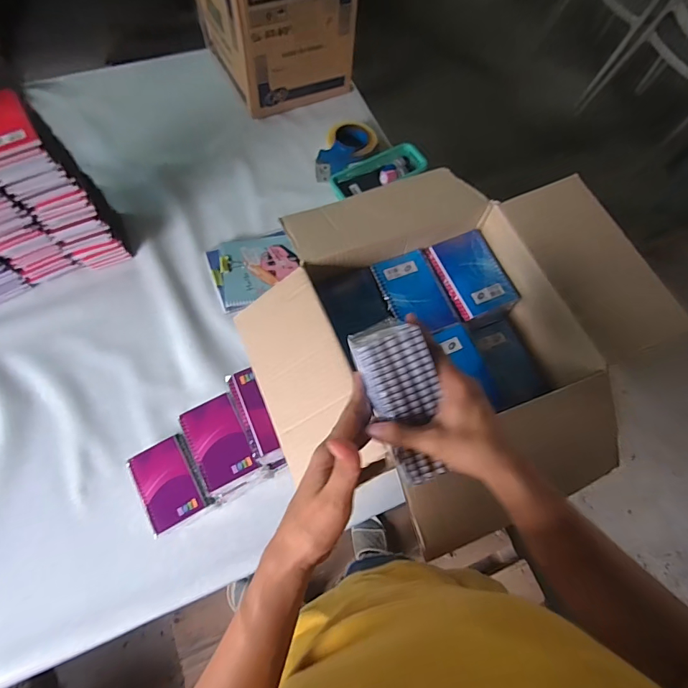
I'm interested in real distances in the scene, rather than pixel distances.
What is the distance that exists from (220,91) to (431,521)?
3.900 feet

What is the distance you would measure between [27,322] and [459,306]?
0.85 m

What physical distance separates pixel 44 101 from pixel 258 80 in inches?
23.82

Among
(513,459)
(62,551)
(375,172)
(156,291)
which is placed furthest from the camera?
(375,172)

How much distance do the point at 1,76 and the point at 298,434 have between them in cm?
120.3

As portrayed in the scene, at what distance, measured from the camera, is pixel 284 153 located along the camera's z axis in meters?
1.07

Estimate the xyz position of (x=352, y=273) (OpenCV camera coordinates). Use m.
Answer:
(0.014, -0.108, 0.640)

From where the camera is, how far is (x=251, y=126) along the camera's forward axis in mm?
1097

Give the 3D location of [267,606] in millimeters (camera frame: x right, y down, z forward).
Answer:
(-54, 185, 295)

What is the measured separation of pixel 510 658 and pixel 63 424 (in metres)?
0.83

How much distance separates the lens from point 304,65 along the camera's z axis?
104.0cm

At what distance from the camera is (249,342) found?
590 mm

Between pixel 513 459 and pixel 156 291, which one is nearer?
pixel 513 459

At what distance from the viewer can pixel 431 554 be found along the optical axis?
1.624 ft

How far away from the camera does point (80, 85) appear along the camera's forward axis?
1140 mm

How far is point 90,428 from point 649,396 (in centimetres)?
212.5

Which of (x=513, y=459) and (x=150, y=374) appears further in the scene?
(x=150, y=374)

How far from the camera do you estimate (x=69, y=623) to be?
65.4 centimetres

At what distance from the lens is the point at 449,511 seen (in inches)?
19.21

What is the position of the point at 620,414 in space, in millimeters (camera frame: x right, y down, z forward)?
(1236, 313, 1871)

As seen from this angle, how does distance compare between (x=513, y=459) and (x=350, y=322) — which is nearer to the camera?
(x=513, y=459)

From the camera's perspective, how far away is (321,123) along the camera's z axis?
44.06 inches

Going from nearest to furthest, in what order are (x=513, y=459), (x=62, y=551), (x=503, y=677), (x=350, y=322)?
(x=503, y=677) < (x=513, y=459) < (x=350, y=322) < (x=62, y=551)
